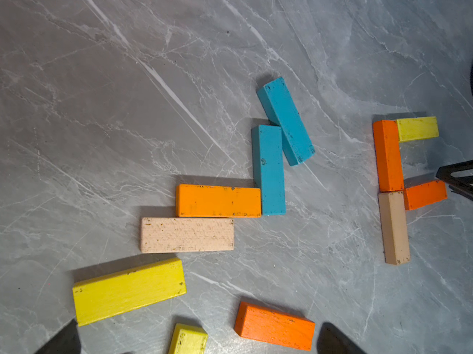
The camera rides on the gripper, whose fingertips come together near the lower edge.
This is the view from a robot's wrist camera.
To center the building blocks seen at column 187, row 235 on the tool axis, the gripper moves 1.3 centimeters left and 4.0 centimeters down.
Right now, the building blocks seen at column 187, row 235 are 12.9 centimeters from the gripper tips.
